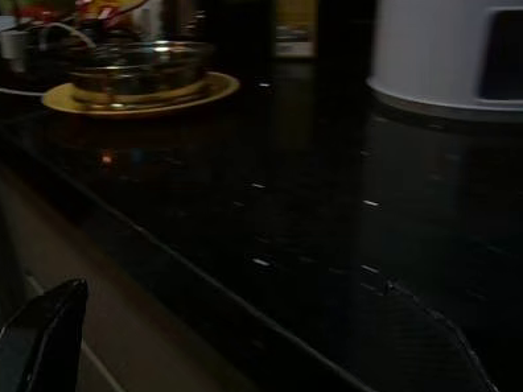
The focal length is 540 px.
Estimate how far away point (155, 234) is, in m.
0.293
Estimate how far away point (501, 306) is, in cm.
21.6
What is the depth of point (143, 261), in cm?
30.0
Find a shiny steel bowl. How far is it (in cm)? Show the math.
Position in the image: (160, 73)
Endpoints: (71, 81), (206, 69)
Apparent size = √((206 - 71)² + (81 - 69)²) = 136 px
Real size ≈ 13.1 cm
Depth = focal length × real size / apparent size = 540 × 13.1 / 136 = 52.0 cm
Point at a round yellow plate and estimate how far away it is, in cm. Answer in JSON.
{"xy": [57, 99], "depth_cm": 55.3}
